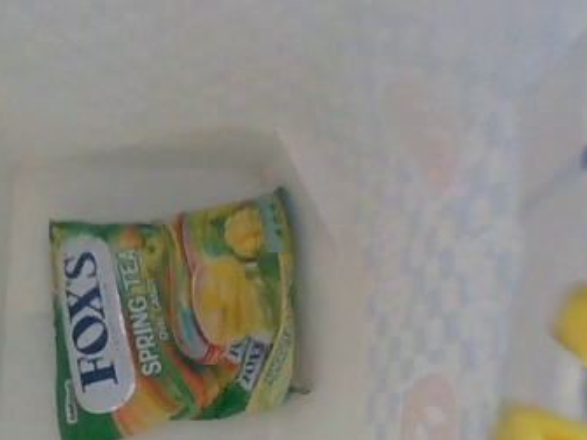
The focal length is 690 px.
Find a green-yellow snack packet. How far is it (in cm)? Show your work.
Position in the image: (172, 309)
Opposite edges: (56, 342), (292, 308)
Apparent size = sqrt((292 - 56)**2 + (342 - 308)**2) = 238 px
True size ~ 13.1 cm
Depth = focal length * true size / apparent size = 690 * 13.1 / 238 = 38.0 cm
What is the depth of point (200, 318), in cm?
37.9
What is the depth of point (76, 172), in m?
0.434
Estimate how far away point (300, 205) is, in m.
0.390
